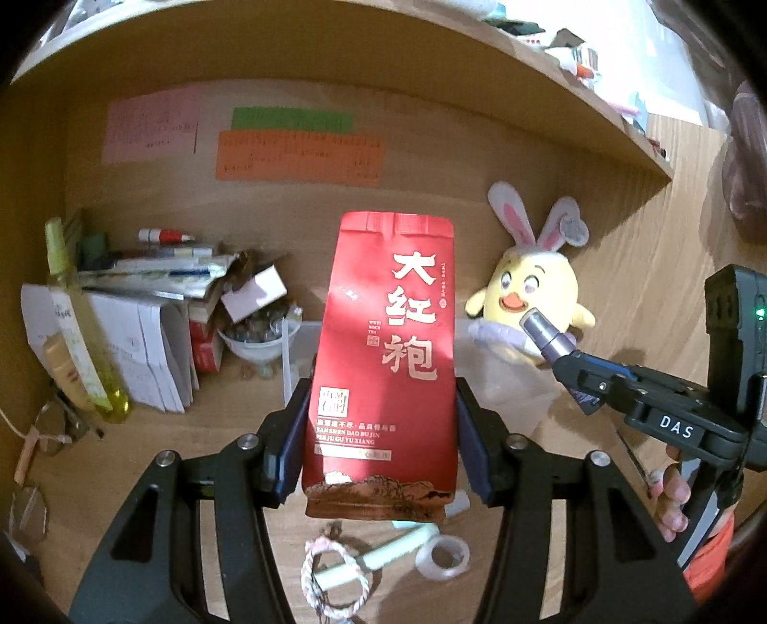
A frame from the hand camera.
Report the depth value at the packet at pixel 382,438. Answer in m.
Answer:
0.094m
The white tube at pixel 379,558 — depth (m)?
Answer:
0.163m
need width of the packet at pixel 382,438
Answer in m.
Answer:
0.053m
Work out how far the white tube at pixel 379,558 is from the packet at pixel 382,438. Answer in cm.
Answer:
15.7cm
